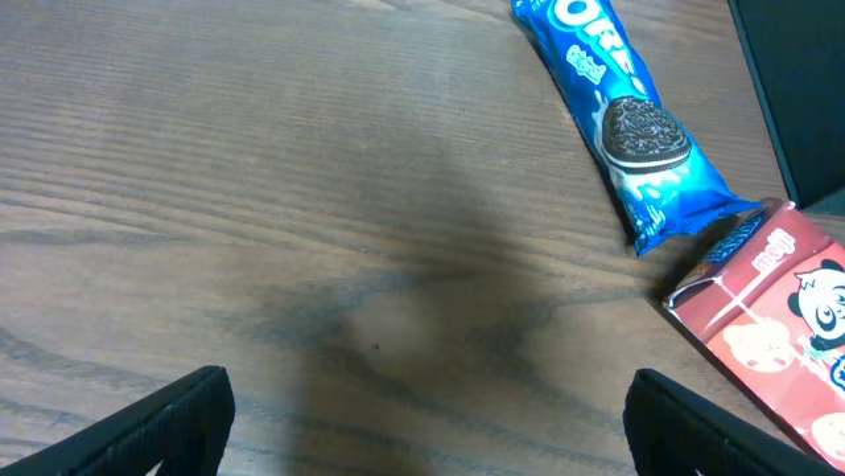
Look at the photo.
Prompt: How big is the gap between the gripper tips and the red snack box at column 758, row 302? [cm] Round it. Just the number.
Response: 16

Prompt: How big is the gap between the gripper tips and the blue packet? [cm] Round it. Just the number.
Response: 16

